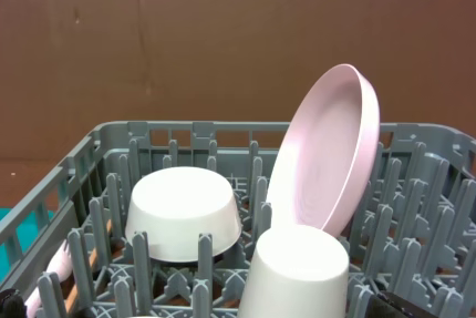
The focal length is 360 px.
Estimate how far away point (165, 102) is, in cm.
59.2
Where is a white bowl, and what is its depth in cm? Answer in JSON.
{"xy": [183, 202], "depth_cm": 32.5}
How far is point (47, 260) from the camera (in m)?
0.334
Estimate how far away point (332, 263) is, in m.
0.211
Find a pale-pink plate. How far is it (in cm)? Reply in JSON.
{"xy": [323, 166], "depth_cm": 34.4}
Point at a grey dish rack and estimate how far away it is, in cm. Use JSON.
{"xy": [463, 227], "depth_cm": 37.6}
